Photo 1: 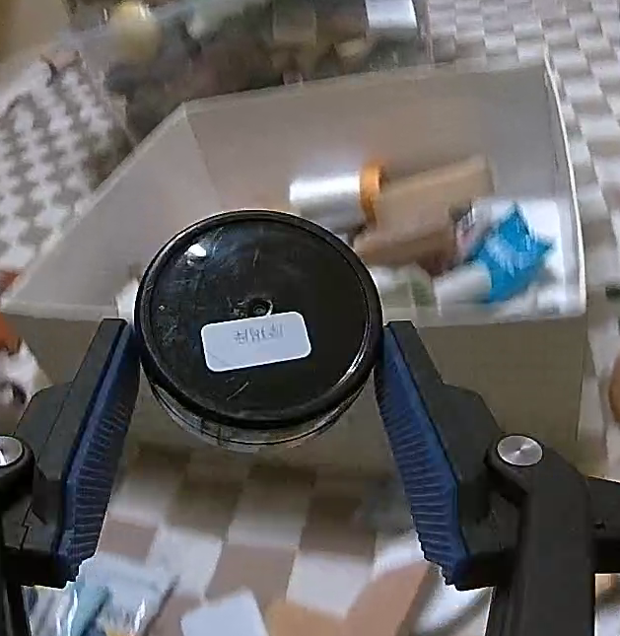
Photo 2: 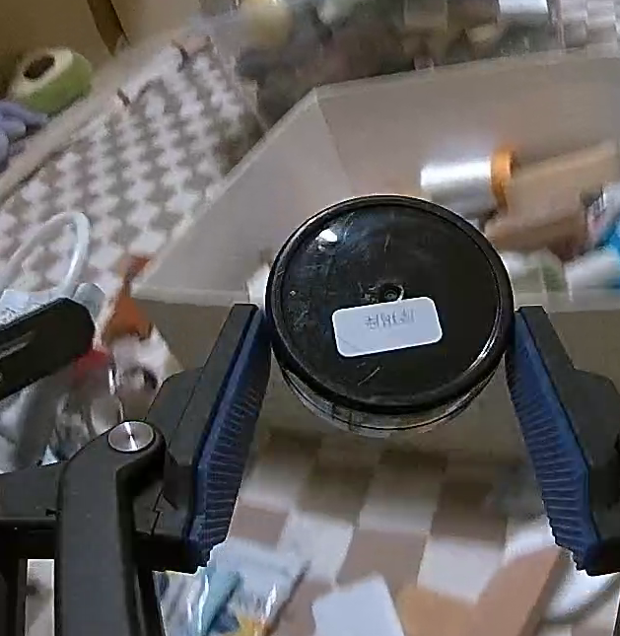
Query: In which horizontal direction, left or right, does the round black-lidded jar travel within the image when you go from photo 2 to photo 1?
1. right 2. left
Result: 2
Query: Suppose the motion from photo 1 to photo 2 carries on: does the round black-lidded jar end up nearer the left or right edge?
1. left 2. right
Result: 2
